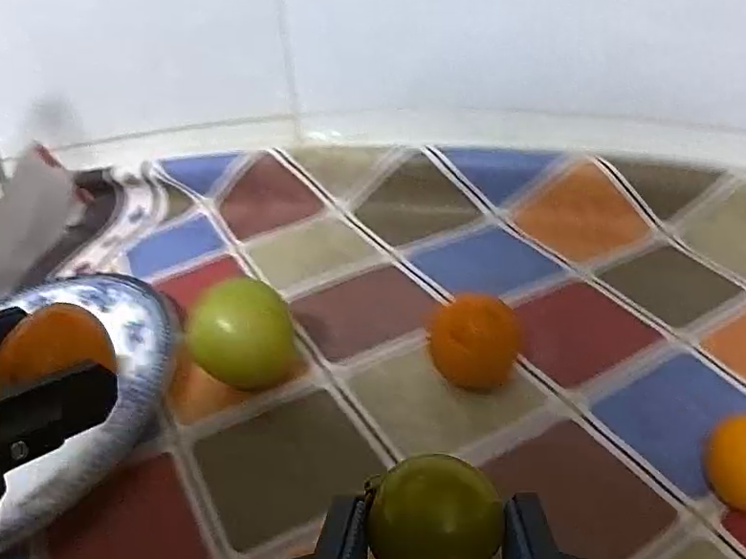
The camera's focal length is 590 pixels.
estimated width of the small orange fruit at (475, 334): 3.9 cm
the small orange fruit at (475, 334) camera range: 24.1 cm
